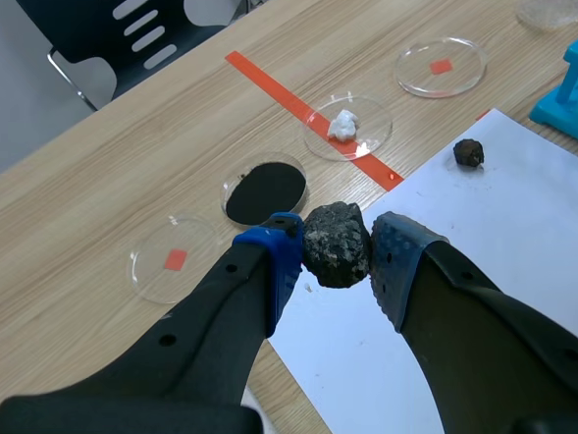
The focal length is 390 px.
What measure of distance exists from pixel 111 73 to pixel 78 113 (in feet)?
0.479

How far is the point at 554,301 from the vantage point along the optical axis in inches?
10.38

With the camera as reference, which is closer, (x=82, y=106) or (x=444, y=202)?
(x=444, y=202)

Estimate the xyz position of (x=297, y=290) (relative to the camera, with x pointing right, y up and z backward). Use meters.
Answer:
(0.007, -0.060, -0.317)

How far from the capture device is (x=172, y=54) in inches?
44.67

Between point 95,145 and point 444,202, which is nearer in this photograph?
point 444,202

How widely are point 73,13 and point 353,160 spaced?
0.866m

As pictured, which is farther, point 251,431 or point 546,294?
point 546,294

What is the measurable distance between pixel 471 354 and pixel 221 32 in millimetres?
580

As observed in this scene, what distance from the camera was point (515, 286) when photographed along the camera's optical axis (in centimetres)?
27.6

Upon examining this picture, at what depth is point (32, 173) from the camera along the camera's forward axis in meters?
0.495

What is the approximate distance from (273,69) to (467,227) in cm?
31.1

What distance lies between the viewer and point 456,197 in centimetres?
32.7

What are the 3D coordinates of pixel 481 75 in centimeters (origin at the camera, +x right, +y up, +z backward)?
(19.9, 14.7, -39.7)

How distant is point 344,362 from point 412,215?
0.446 feet

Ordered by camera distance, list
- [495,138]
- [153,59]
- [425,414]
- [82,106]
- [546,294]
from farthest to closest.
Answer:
[153,59], [82,106], [495,138], [546,294], [425,414]

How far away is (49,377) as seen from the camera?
0.330 meters

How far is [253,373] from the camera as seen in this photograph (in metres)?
0.289

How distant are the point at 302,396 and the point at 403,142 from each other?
24.7 cm

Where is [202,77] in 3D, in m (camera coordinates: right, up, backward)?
(-0.114, 0.185, -0.517)

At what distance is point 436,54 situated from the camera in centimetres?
43.1

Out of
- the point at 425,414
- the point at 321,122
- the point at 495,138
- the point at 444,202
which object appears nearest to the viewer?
the point at 425,414

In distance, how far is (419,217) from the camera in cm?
32.6
